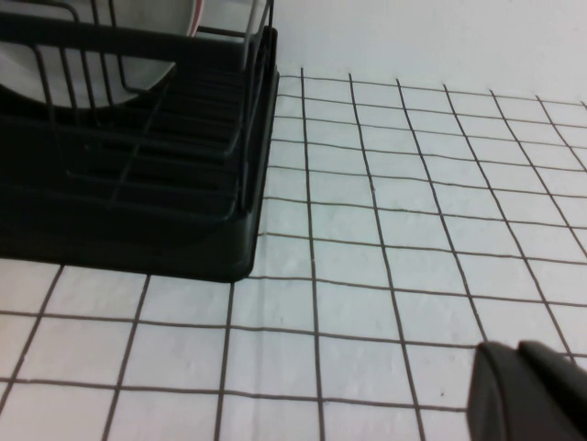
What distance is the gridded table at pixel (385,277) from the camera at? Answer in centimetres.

38.2 cm

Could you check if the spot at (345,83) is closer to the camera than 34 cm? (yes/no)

no

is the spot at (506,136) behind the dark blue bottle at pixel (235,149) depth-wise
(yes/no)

not in view

